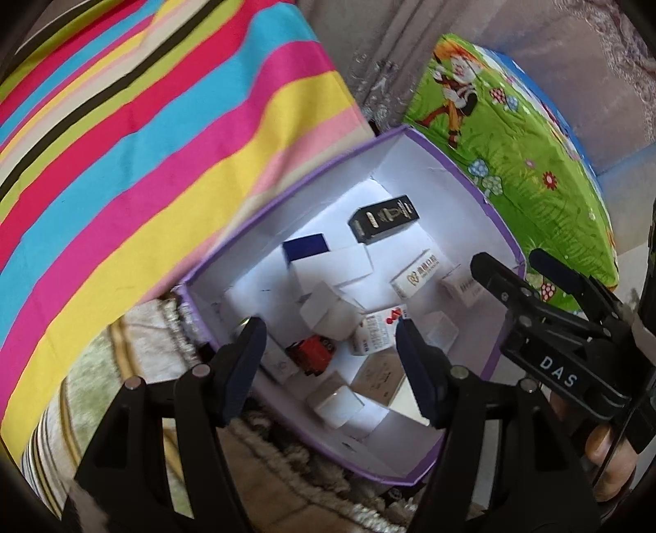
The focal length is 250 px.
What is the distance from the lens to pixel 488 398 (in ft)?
0.207

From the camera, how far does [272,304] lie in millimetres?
264

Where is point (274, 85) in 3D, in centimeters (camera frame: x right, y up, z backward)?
(-4.5, 13.6, -16.2)

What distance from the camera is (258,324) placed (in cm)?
10.6

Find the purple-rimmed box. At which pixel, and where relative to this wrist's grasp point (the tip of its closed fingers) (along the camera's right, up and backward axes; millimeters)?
(437, 181), offset (140, 134, -167)

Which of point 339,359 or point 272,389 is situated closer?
point 272,389

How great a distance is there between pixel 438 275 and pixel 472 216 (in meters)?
0.098

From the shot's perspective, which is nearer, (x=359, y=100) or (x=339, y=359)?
(x=339, y=359)

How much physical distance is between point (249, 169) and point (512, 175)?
510mm

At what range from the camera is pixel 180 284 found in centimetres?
13.9

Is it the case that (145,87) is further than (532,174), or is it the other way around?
(532,174)

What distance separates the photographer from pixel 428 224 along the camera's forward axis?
1.161 ft

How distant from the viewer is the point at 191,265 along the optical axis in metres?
0.155

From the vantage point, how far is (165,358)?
11.3 cm

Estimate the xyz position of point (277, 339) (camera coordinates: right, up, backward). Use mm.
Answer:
(-56, -86, -252)

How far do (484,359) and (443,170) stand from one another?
0.745ft

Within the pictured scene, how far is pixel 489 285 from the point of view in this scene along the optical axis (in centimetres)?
12.8

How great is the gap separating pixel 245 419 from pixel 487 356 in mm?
231
